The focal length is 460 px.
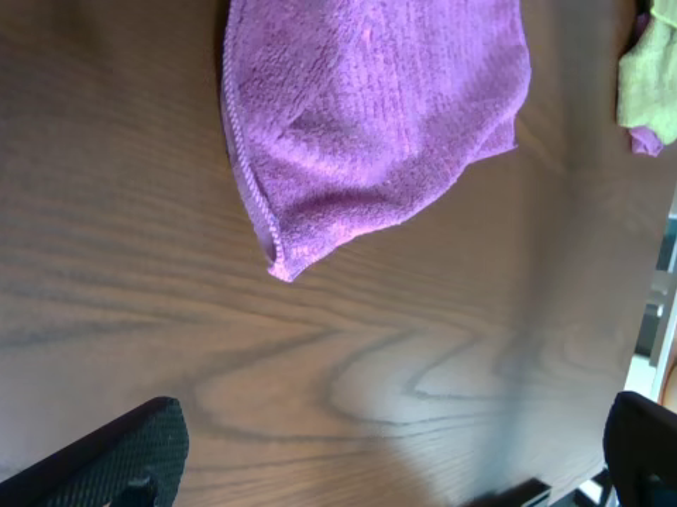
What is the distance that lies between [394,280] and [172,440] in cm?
24.9

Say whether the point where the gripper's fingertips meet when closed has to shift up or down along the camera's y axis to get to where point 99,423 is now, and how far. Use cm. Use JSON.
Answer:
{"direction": "down", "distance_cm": 4.3}

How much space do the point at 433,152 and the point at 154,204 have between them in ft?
0.626

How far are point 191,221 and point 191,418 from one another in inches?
4.10

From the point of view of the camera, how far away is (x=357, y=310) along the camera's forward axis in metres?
0.312

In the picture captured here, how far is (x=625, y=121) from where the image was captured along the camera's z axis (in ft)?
1.805

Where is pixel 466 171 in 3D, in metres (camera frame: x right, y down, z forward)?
(0.104, -0.067, 0.363)

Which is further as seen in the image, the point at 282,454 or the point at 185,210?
the point at 282,454

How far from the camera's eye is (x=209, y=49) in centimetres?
21.6

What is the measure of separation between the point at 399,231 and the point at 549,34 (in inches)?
10.10

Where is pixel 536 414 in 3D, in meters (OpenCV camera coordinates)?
(0.259, 0.211, 0.571)

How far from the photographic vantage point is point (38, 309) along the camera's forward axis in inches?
7.62

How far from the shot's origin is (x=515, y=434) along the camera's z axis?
53.7cm

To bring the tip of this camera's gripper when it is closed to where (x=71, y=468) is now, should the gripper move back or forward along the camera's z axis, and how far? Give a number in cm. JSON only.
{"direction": "back", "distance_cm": 2.6}

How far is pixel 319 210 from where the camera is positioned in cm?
25.9

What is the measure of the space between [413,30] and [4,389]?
0.285 metres

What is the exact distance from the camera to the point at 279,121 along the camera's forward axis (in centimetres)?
23.8

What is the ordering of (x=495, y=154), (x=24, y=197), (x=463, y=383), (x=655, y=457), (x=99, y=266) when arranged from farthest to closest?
(x=463, y=383), (x=495, y=154), (x=99, y=266), (x=24, y=197), (x=655, y=457)

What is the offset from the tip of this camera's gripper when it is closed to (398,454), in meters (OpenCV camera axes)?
(0.041, 0.134, 0.284)

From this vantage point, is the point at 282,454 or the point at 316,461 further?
the point at 316,461

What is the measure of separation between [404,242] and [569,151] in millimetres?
278

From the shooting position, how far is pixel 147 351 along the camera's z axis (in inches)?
8.87

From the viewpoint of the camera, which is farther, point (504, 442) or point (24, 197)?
point (504, 442)

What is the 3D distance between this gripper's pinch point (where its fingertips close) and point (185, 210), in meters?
0.161

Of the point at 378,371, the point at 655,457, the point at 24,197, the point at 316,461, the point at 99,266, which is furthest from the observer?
the point at 378,371

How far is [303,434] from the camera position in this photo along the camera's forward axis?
302mm

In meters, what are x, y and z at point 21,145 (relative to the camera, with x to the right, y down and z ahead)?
(-0.115, -0.040, 0.180)
